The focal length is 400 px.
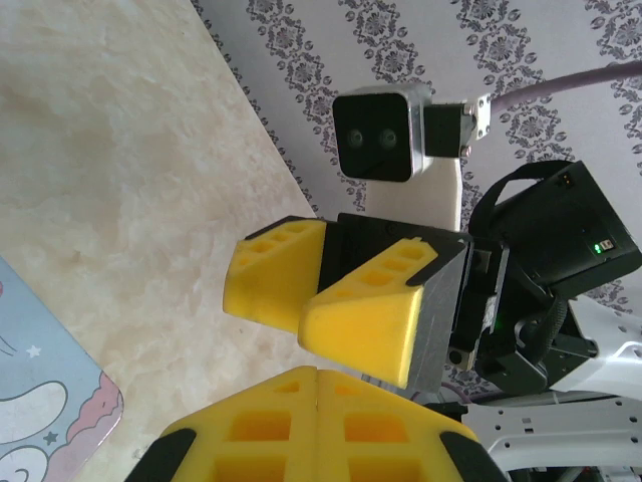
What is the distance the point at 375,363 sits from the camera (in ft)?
0.403

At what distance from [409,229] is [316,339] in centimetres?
8.3

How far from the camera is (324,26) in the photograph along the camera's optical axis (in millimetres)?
599

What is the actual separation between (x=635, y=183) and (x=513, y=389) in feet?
1.563

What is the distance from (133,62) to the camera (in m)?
0.425

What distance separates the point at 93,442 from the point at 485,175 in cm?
60.3

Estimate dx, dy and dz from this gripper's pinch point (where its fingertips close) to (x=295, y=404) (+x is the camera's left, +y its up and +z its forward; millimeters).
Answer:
(4, 5, -21)

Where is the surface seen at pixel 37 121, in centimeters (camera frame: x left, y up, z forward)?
(22.2, 9.9, 31.3)

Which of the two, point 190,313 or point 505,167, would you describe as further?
point 505,167

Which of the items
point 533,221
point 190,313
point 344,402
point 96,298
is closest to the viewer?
point 344,402

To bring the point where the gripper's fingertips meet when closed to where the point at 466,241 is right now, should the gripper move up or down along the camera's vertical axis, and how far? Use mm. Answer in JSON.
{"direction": "up", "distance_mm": 35}

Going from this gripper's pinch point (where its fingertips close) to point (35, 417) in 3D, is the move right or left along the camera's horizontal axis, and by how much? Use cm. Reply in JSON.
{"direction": "left", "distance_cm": 13.2}

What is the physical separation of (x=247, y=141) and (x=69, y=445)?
1.461 feet

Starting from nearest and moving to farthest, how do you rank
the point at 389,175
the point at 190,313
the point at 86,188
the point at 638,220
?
the point at 389,175, the point at 86,188, the point at 190,313, the point at 638,220

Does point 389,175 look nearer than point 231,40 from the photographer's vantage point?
Yes

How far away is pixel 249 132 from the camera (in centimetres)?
57.2

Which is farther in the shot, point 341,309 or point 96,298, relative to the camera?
point 96,298

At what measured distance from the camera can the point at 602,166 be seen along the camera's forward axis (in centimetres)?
56.1

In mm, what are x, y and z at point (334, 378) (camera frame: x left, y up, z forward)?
(-4, -29, 84)

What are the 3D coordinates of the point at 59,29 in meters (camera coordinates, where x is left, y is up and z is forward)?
(0.235, 0.198, 0.360)

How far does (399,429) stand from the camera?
6.9 centimetres

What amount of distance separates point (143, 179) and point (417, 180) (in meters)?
0.291

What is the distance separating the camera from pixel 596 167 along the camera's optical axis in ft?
1.849

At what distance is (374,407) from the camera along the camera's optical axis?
2.82 inches

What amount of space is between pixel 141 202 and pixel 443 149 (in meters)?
0.295

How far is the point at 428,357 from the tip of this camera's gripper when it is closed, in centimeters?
6.0

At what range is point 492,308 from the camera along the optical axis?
0.173 metres
